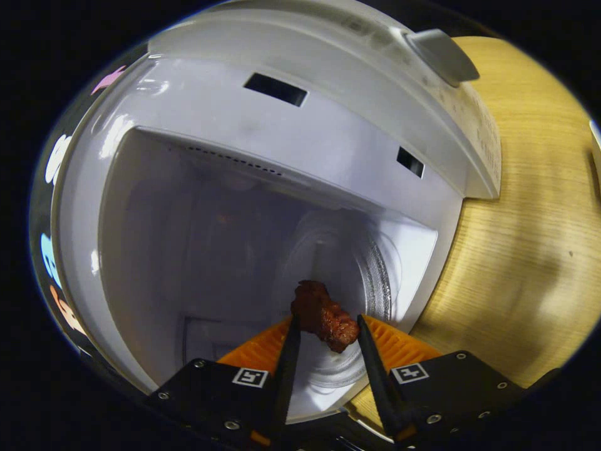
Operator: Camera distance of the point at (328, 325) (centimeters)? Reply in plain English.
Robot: About 11.9 centimetres.
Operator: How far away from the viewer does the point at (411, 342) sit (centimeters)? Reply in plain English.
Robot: Roughly 7.8 centimetres from the viewpoint.
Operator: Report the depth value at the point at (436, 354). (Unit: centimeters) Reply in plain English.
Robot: Close to 5.9 centimetres.
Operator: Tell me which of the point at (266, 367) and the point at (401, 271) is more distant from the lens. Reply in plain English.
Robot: I'd go with the point at (401, 271).
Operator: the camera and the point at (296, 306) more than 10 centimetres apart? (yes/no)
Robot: Yes
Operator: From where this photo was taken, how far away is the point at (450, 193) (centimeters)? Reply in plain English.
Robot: I'd say 11.7 centimetres.
